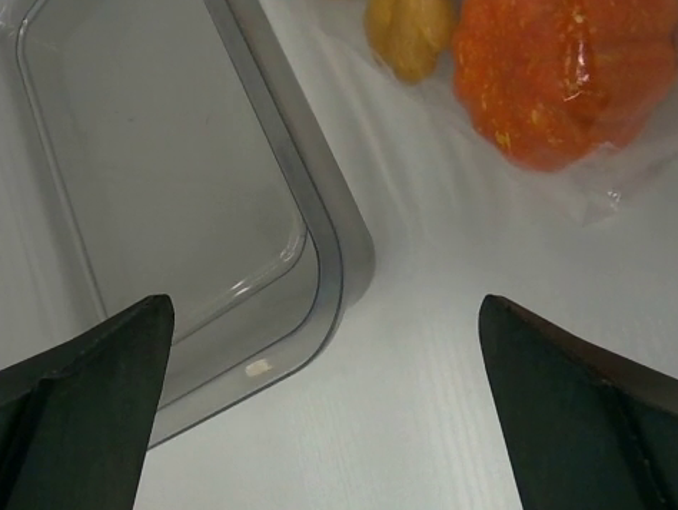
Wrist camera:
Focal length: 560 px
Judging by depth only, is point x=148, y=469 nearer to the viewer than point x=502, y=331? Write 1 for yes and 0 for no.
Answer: 0
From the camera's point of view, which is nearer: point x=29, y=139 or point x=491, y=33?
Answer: Point x=491, y=33
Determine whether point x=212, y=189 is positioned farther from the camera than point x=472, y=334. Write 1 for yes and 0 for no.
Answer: 1
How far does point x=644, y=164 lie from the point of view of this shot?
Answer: 22.3 cm
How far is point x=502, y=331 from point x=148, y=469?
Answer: 32.1 cm
